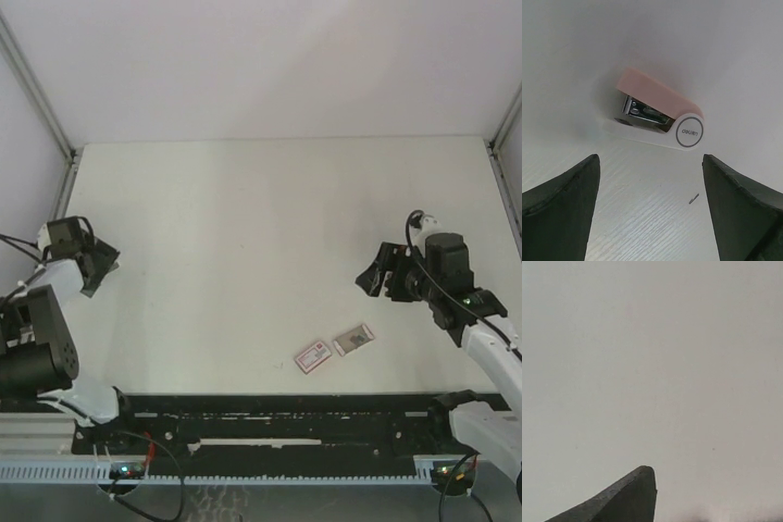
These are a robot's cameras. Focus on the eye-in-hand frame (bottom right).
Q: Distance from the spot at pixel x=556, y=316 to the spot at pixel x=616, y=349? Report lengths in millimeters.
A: 81 millimetres
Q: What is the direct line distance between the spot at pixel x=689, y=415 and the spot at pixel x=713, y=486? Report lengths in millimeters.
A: 55 millimetres
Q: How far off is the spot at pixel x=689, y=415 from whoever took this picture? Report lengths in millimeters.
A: 311 millimetres
